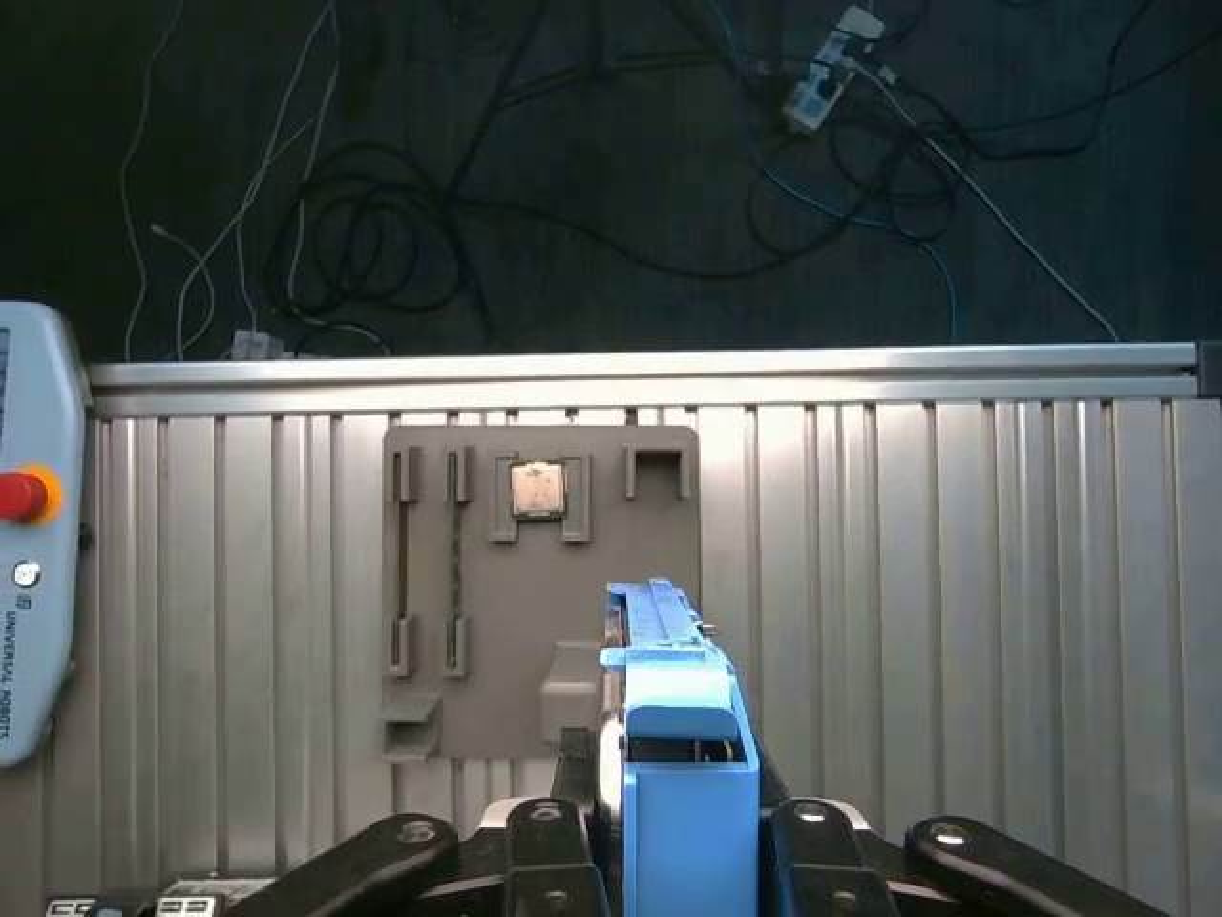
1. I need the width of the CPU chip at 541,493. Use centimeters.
Somewhere near 3.3 centimeters.
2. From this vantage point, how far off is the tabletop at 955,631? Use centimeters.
Close to 49.6 centimeters.
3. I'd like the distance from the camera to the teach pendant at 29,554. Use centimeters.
Somewhere near 47.3 centimeters.
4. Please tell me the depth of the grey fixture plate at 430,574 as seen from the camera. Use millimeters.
Close to 493 millimeters.
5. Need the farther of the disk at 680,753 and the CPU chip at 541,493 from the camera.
The CPU chip is more distant.
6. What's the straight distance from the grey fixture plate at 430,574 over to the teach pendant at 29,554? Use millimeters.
They're about 251 millimeters apart.
